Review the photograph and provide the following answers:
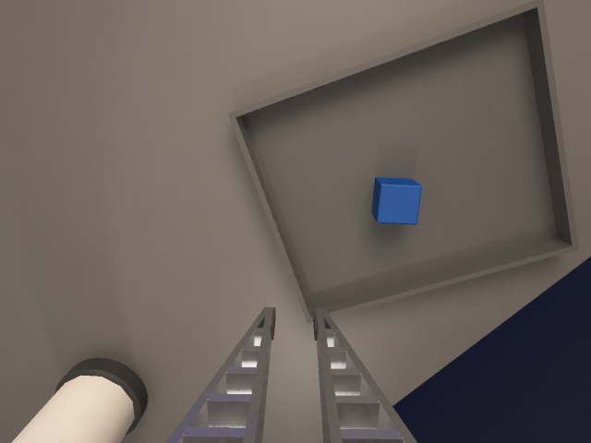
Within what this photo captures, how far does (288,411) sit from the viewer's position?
1.286ft

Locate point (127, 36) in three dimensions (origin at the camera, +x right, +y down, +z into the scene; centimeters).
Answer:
(-13.2, -14.6, 29.3)

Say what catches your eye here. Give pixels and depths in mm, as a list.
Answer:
- block (396, 200): 286 mm

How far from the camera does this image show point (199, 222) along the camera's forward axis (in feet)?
1.100

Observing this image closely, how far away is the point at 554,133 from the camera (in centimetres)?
27.9

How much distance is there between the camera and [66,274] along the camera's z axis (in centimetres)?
35.7

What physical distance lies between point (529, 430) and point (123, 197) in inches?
27.60

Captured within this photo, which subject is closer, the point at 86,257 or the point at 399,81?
the point at 399,81

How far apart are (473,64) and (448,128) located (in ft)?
0.163

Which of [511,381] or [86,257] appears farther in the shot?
[511,381]

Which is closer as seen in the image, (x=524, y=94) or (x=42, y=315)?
(x=524, y=94)

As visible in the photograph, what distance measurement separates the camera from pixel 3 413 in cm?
41.3

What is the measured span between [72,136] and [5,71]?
2.77 inches

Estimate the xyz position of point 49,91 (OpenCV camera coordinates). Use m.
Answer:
(-0.204, -0.108, 0.308)

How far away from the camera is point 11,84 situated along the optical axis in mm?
308

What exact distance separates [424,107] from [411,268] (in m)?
0.138

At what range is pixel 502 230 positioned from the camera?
0.320 meters

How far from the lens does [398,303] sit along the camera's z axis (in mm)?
349
